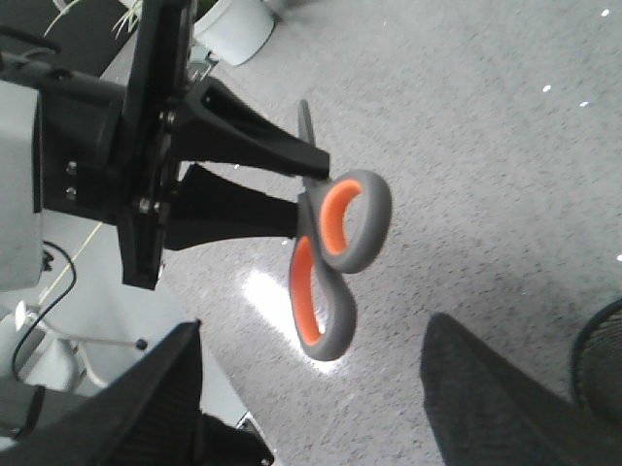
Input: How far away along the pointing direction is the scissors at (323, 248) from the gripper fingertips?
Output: 7.4 centimetres.
